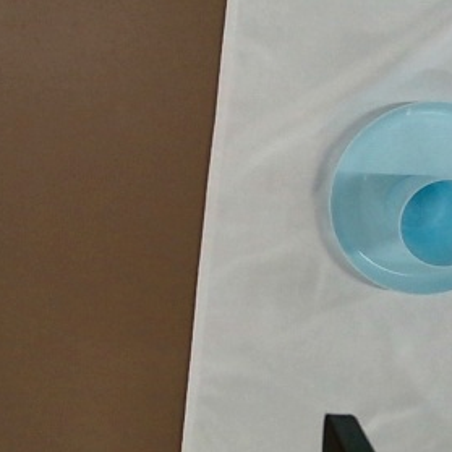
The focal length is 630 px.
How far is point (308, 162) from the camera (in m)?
0.603
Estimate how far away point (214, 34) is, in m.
0.584
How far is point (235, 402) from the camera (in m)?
0.657
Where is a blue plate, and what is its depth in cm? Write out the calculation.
Location: (418, 140)
Opposite edges: (428, 102), (428, 292)
Span in the image = 292 − 102 = 190 px
Physical span ≈ 18.3 cm
Depth = focal length × physical span ÷ span in the image = 630 × 18.3 ÷ 190 = 60.7 cm
